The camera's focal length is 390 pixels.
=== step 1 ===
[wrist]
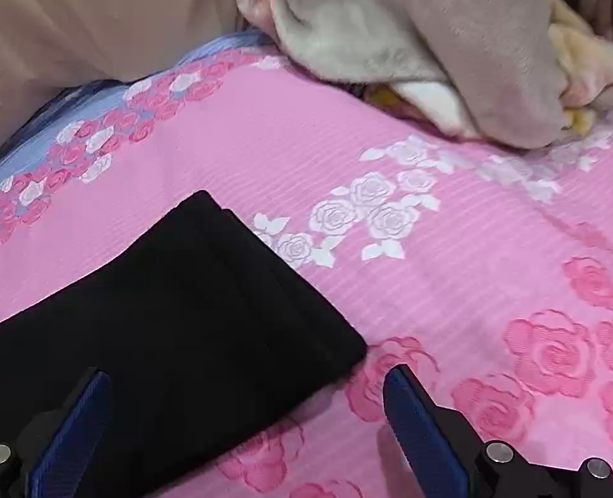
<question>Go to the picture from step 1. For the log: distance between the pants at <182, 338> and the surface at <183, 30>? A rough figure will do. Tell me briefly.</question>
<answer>Roughly 37 cm.</answer>
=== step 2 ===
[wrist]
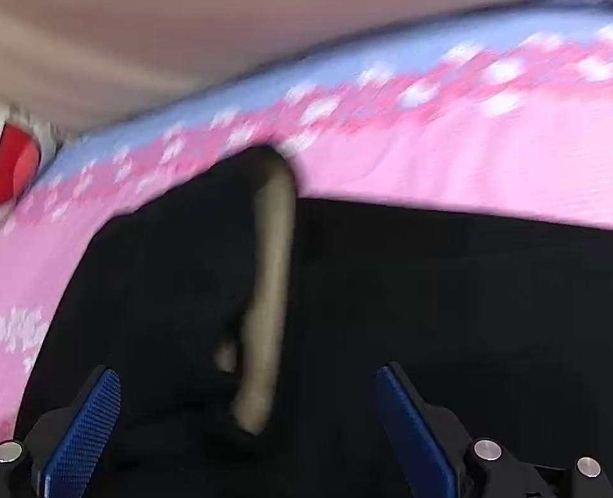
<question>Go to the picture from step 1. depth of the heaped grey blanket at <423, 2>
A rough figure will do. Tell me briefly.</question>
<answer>I'd say 24 cm.</answer>
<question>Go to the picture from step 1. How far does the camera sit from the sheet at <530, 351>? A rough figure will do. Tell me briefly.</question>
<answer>14 cm, roughly.</answer>
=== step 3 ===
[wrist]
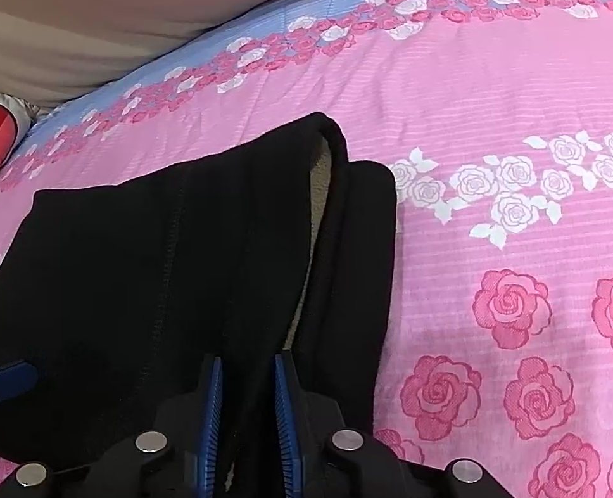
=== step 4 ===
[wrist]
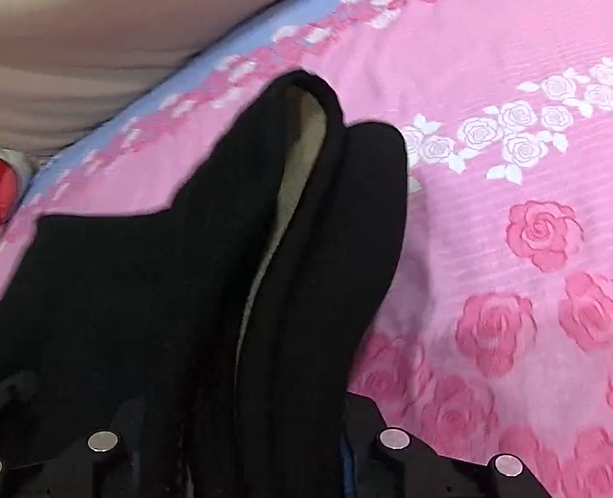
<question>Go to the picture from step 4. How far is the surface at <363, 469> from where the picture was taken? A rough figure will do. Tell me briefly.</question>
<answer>7 cm or so.</answer>
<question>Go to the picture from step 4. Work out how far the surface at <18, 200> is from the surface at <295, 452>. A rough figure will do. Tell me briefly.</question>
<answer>92 cm or so.</answer>
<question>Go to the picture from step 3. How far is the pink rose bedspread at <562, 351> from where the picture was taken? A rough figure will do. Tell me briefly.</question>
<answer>13 cm from the camera.</answer>
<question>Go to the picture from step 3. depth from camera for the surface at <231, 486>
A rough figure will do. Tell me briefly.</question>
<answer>Depth: 11 cm.</answer>
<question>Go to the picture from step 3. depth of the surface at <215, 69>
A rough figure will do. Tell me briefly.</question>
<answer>The depth is 44 cm.</answer>
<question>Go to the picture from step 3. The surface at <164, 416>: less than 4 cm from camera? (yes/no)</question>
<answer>No</answer>
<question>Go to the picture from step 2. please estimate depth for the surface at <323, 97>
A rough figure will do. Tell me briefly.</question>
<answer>Maybe 38 cm.</answer>
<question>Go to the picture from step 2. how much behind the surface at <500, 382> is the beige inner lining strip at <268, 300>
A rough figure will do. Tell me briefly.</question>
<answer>Something like 6 cm.</answer>
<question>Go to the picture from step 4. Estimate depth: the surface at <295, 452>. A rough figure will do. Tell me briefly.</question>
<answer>About 8 cm.</answer>
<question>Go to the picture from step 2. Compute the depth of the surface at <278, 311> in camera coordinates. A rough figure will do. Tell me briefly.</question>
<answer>Around 20 cm.</answer>
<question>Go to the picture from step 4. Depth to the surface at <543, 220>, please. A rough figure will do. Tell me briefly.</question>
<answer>Estimated at 15 cm.</answer>
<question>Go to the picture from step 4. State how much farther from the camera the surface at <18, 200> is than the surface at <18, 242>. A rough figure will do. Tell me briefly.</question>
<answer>The surface at <18, 200> is farther by 16 cm.</answer>
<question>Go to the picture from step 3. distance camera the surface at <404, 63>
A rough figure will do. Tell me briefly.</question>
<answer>Close to 29 cm.</answer>
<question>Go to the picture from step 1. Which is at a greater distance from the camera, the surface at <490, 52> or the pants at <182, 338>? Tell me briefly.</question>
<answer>Farther: the surface at <490, 52></answer>
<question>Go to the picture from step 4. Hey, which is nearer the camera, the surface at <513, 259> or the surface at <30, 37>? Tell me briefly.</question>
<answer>The closer one is the surface at <513, 259>.</answer>
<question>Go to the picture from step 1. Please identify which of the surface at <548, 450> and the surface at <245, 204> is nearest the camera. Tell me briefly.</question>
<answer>Should be the surface at <548, 450>.</answer>
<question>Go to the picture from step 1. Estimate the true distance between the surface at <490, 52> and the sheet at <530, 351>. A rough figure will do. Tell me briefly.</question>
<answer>They're about 21 cm apart.</answer>
